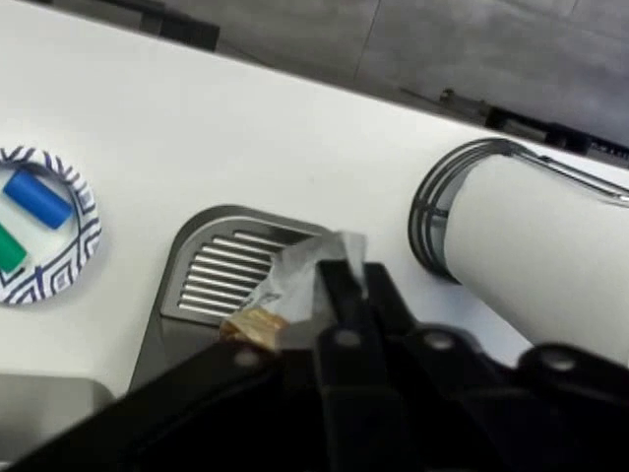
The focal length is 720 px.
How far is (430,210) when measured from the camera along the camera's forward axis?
0.79 meters

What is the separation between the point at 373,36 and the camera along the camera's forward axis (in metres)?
1.66

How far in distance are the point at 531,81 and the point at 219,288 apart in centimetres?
131.9

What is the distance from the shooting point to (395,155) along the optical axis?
0.77 m

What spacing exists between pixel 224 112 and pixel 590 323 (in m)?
0.37

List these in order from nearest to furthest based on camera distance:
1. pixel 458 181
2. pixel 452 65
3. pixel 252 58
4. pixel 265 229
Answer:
pixel 265 229
pixel 458 181
pixel 252 58
pixel 452 65

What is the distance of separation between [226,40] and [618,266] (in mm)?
1172

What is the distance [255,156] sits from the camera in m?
0.72

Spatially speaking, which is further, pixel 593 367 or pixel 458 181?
pixel 458 181

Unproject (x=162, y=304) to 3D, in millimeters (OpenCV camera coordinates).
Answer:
(-152, 69, 708)

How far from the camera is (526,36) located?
1767 millimetres

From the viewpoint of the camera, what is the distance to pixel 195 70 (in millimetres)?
677

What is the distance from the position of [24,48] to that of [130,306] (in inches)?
10.90

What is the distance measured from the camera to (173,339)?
69.6 centimetres

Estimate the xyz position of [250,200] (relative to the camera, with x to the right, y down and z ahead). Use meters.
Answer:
(-0.067, -0.036, 0.738)

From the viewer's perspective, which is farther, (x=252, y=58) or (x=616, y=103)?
(x=616, y=103)

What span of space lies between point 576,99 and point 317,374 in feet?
6.20

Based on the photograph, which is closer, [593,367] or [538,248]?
[593,367]

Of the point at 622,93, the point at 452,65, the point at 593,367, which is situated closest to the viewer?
the point at 593,367

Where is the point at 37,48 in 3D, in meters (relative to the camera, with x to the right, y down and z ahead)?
(-0.249, -0.169, 0.624)

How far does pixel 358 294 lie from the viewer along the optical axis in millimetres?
153

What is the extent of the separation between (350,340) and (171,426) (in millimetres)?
40

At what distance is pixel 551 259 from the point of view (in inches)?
24.03
